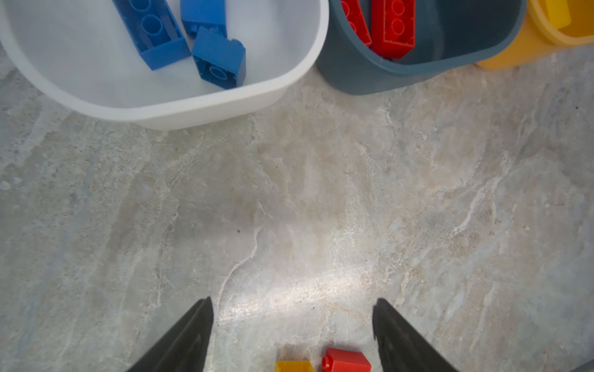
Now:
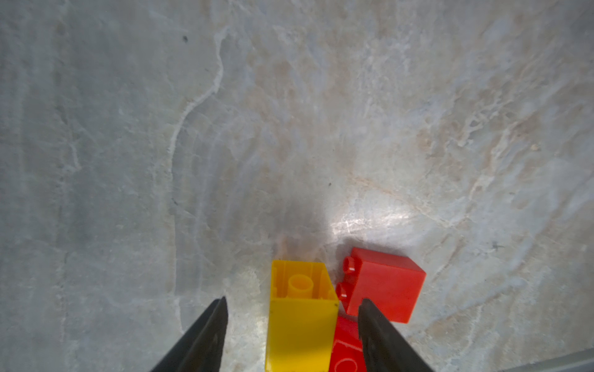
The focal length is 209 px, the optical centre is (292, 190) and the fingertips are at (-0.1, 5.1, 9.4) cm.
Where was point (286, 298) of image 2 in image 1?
out of view
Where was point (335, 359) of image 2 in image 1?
out of view
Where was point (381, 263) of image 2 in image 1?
[344, 361]
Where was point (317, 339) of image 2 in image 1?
out of view
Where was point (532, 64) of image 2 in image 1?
[414, 240]
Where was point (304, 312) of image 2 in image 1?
out of view
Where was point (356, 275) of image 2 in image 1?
[330, 369]
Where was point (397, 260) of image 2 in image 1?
[354, 357]
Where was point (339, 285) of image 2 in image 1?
out of view
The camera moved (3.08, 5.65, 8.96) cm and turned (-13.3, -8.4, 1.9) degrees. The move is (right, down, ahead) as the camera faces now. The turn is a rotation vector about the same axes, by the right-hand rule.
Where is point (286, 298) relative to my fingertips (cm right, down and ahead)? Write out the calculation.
In image 1: out of view, so can't triangulate
Depth ≈ 9.4 cm
Right of the camera ≈ -0.3 cm
Down from the camera ≈ 4.6 cm
From the fingertips = (right, down, depth) − fingertips = (-0.3, 4.6, 9.4) − (-0.1, 5.1, 9.4) = (-0.2, -0.5, 0.0) cm
Would the fingertips close on that exact spot? yes
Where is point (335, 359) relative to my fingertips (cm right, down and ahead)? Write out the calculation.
In image 1: out of view, so can't triangulate
Depth ≈ 11.4 cm
Right of the camera ≈ 2.3 cm
Down from the camera ≈ 8.6 cm
From the fingertips = (right, down, depth) − fingertips = (2.3, 8.6, 11.4) − (-0.1, 5.1, 9.4) = (2.4, 3.5, 2.0) cm
Would the fingertips close on that exact spot? no
